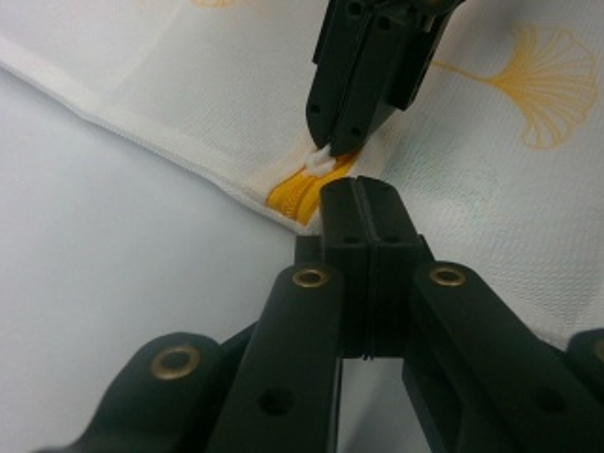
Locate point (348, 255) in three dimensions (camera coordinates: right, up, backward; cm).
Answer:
(0.9, -0.6, -7.7)

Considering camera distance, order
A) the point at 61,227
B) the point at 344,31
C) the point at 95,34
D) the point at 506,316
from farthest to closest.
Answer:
1. the point at 95,34
2. the point at 61,227
3. the point at 344,31
4. the point at 506,316

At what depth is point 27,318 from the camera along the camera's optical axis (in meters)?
0.108

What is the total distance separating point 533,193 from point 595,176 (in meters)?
0.020

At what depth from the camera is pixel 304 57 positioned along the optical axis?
0.145 m

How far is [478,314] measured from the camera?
0.061 m

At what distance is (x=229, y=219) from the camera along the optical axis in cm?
11.9

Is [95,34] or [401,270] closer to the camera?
[401,270]

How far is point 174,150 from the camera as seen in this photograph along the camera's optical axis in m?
0.128

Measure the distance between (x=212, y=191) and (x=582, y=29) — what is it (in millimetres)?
144

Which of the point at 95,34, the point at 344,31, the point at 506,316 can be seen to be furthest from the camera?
the point at 95,34

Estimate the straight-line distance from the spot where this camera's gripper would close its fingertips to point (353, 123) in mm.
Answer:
23

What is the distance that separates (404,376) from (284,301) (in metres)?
0.030

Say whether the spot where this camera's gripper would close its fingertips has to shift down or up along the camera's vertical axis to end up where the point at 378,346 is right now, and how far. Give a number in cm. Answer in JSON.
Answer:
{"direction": "down", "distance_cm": 2.8}

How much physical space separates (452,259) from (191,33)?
4.80 inches

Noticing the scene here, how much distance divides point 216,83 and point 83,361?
0.305 feet

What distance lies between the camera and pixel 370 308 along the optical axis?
0.079m

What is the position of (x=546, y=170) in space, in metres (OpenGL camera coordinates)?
(0.073, 0.017, -0.118)

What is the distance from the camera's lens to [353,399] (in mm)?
94

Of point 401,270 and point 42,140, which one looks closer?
point 401,270

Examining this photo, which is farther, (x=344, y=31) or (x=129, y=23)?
(x=129, y=23)

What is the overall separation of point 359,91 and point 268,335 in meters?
0.067

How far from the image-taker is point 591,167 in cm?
11.7

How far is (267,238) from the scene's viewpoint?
0.378 ft

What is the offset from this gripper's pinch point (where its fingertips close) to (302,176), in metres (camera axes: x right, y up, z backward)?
(-0.011, 0.010, -0.009)

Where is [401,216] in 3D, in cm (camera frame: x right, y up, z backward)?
(2.1, 0.2, -8.7)

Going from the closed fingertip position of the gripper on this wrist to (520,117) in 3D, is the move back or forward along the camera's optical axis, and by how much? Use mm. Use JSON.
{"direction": "forward", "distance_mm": 20}
